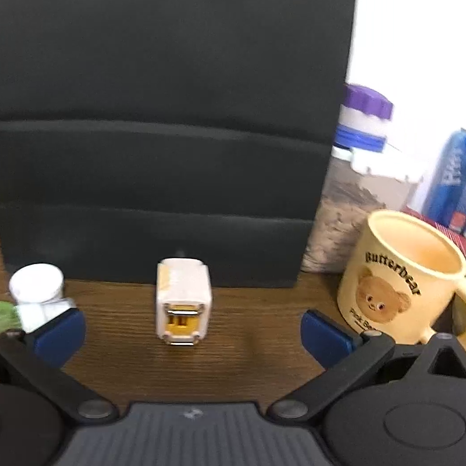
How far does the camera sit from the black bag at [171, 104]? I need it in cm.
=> 20.8 cm
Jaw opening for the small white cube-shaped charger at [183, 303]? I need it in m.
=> 0.036 m
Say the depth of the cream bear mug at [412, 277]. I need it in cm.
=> 19.6 cm
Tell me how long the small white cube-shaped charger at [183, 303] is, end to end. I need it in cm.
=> 6.1 cm
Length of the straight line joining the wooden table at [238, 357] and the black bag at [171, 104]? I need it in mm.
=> 178 mm
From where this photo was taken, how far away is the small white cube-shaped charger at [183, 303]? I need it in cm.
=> 20.5 cm
